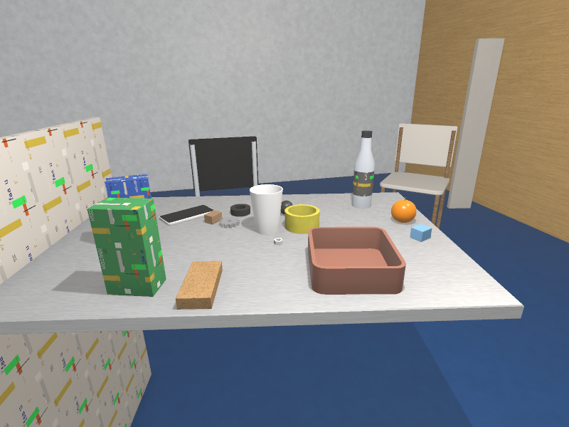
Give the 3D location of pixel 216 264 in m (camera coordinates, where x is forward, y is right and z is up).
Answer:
(0.703, -0.139, -0.104)

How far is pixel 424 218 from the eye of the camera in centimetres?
98.0

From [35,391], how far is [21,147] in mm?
548

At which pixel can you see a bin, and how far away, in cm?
[354,253], 78.3 cm

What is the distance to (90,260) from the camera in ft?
2.531

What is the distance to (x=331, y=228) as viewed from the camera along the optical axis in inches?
31.05

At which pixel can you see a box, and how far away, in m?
(128,245), 0.604 m

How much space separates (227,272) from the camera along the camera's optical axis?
0.717m

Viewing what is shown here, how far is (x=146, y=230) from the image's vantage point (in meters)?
0.607

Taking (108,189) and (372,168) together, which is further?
(372,168)

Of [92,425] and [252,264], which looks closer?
[252,264]

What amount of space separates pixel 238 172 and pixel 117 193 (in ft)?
4.831

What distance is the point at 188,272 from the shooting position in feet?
2.216

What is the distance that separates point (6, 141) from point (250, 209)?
1.923 ft

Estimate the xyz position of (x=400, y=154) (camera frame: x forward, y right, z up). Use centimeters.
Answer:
(278.4, 94.0, 48.3)

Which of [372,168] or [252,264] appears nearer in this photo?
[252,264]

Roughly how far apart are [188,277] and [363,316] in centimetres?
33.2

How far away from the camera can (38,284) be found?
2.245 feet

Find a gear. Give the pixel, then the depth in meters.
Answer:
(229,223), 0.937 meters

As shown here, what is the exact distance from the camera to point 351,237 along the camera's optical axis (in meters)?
0.796
